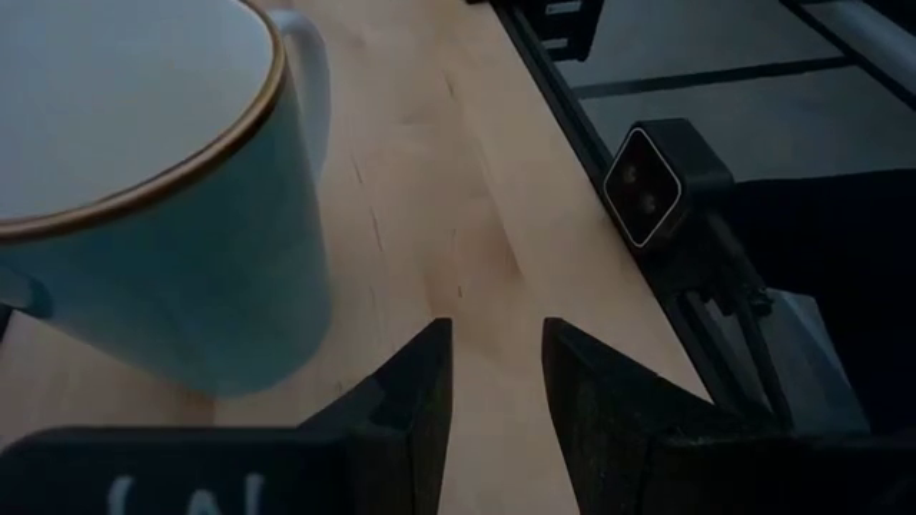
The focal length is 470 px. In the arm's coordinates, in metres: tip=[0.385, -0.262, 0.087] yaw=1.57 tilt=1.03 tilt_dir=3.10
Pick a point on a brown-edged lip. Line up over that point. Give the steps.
Brown-edged lip: at (55, 223)
Where the gripper would land: (475, 453)
Gap right in the image ~ -0.086 m
Gap up in the image ~ 0.003 m
Image right, in the arm's axes = (cos(yaw), sin(yaw)) = (cos(1.57), sin(1.57)) = (0.001, 1.000)
Image up, in the arm's axes = (-sin(yaw), cos(yaw)) = (-1.000, 0.001)
Move = gap right * image right + gap up * image up = -0.086 * (0.001, 1.000) + 0.003 * (-1.000, 0.001) = (-0.003, -0.086) m
Goal = tip + move = (0.385, -0.262) + (-0.003, -0.086) = (0.382, -0.348) m
Distance to move = sqrt((-0.003)**2 + (-0.086)**2) = 0.086 m
Lined up to begin with (within 0.02 m)? 0.086 >= 0.02, so no
